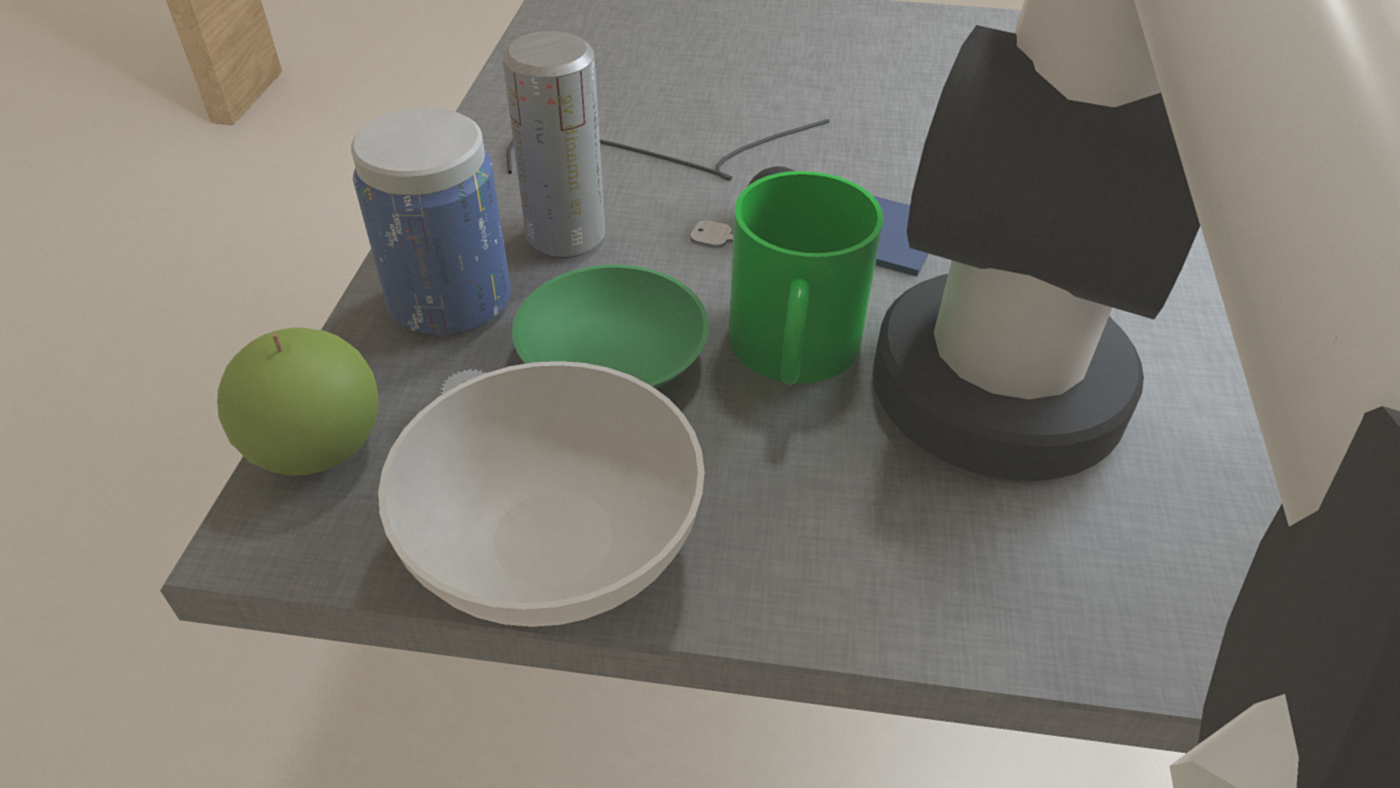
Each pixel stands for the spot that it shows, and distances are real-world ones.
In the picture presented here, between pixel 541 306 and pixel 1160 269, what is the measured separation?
335mm

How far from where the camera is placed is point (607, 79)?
826mm

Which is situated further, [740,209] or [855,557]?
[740,209]

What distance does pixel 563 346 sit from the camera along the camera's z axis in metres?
0.584

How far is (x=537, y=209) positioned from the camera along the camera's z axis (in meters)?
0.624

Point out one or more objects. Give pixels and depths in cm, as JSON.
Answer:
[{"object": "can", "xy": [556, 141], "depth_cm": 58.6}]

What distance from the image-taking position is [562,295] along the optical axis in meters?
0.597

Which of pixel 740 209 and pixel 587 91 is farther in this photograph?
pixel 587 91

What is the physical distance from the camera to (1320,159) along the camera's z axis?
0.846ft

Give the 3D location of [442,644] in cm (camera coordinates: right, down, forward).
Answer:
(-12.2, 11.9, 46.8)

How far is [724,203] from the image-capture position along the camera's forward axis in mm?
700

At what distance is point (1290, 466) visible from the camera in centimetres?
24.8

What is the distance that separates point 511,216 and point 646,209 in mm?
94

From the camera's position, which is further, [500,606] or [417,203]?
[417,203]

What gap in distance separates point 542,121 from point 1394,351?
45.6cm

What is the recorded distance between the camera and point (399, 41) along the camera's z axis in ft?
7.229

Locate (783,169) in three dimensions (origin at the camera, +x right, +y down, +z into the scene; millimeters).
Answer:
(55, -148, 650)

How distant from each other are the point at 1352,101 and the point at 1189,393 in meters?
0.341
